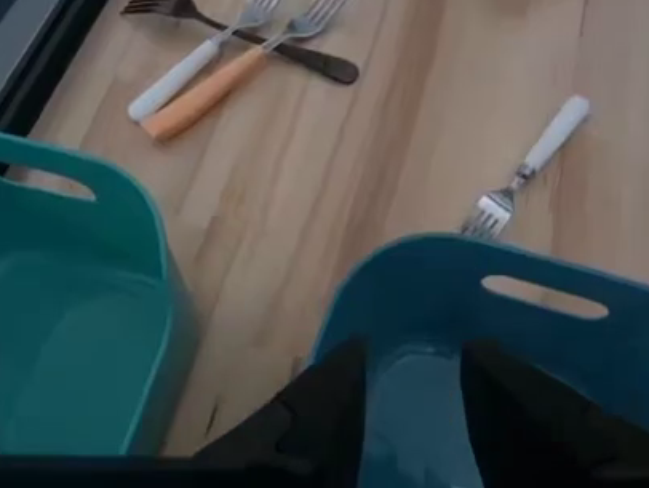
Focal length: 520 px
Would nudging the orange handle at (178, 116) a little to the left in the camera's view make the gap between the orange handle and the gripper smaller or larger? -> Larger
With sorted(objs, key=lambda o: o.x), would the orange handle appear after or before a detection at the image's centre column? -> Before
